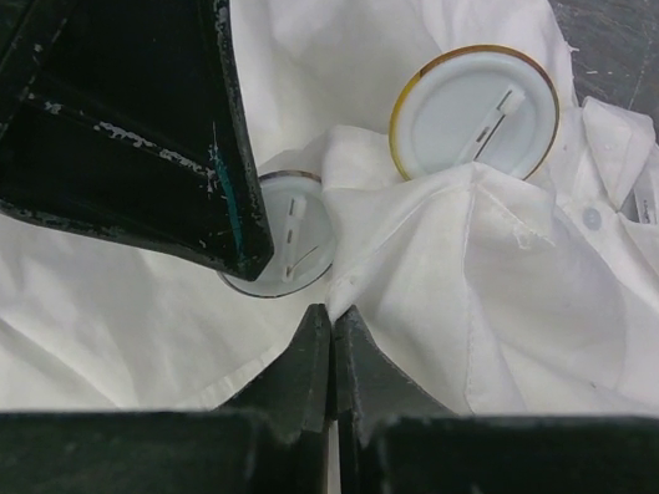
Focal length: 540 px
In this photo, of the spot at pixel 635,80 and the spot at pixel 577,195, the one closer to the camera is the spot at pixel 577,195.
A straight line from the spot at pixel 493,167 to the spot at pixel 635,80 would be 283 millimeters long.
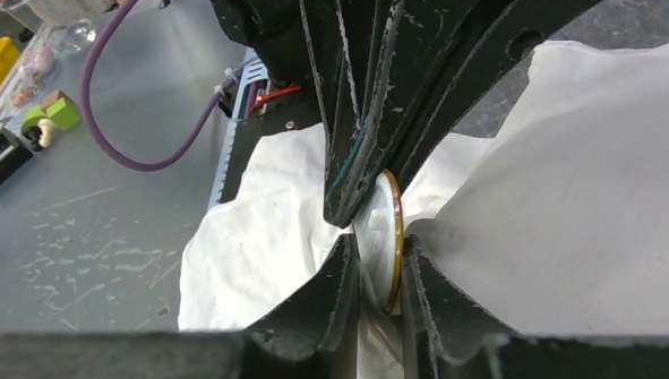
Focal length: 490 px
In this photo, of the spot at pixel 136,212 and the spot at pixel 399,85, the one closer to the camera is the spot at pixel 399,85.
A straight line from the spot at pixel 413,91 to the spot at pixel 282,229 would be 233 millimeters long.
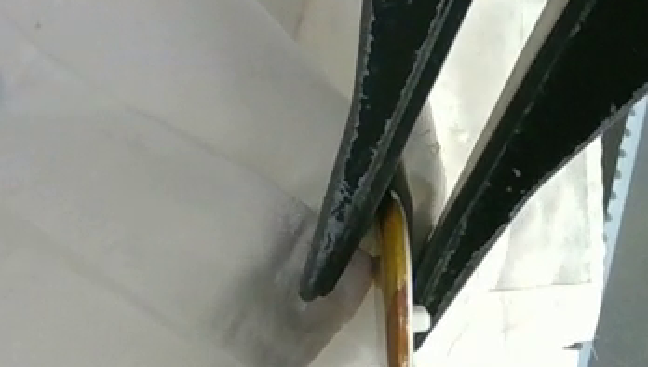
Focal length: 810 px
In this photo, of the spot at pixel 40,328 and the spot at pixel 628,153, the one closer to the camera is the spot at pixel 40,328.
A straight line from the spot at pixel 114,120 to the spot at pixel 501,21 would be 165 millimeters long.
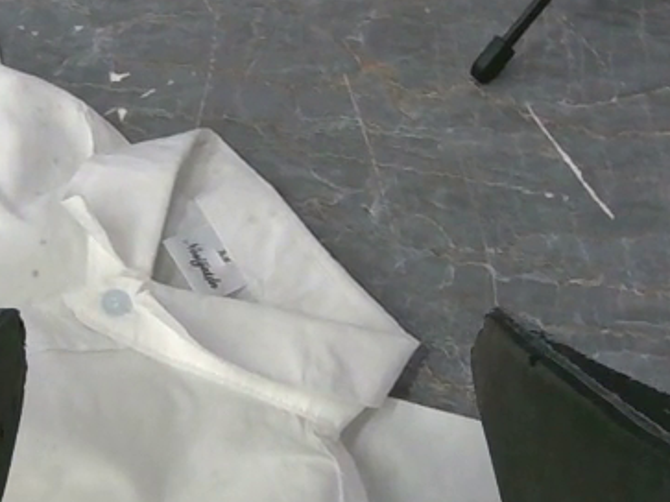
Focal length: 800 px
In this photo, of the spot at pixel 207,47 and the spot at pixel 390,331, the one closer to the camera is the spot at pixel 390,331.
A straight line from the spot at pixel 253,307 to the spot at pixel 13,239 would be 103 millimeters long.
